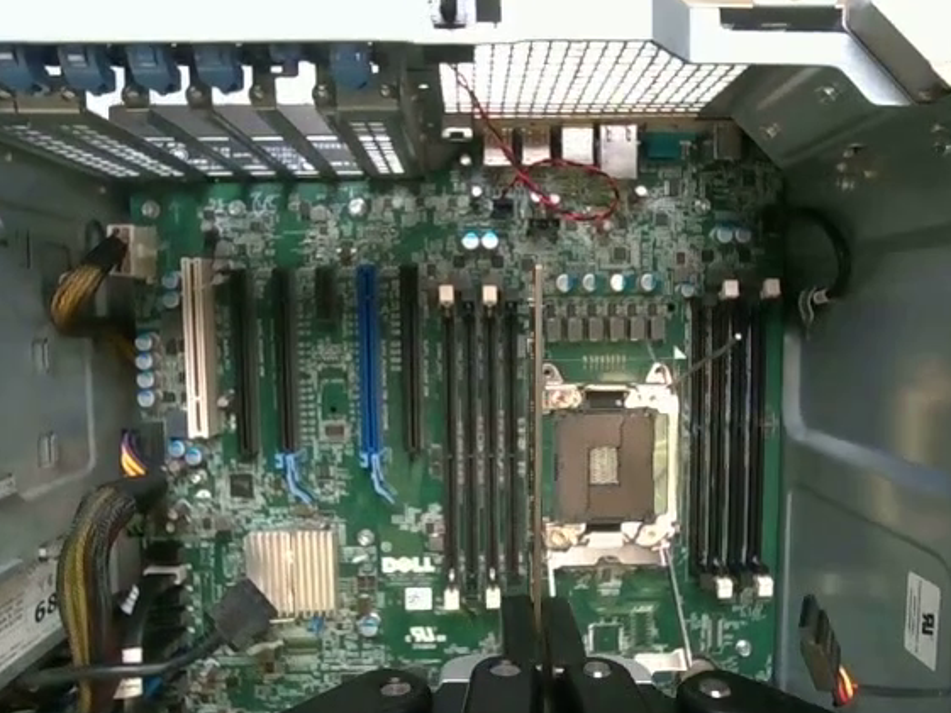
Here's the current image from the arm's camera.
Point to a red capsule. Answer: I don't see the red capsule anywhere in the frame.
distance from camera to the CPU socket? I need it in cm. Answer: 33.9 centimetres.
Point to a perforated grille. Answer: x=599, y=75
